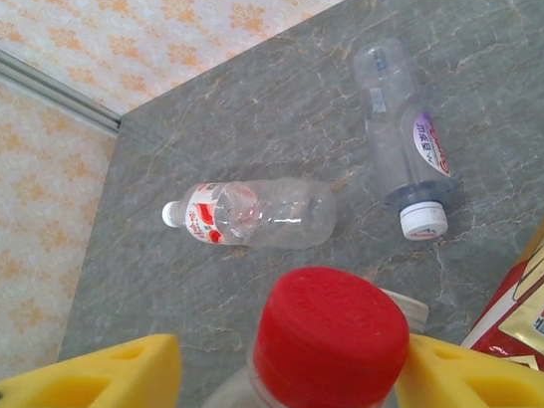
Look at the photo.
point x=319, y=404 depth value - 0.077 metres.
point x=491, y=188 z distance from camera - 0.290 metres.
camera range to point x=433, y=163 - 0.279 metres.
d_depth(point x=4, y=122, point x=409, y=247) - 0.377 metres.
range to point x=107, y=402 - 0.062 metres.
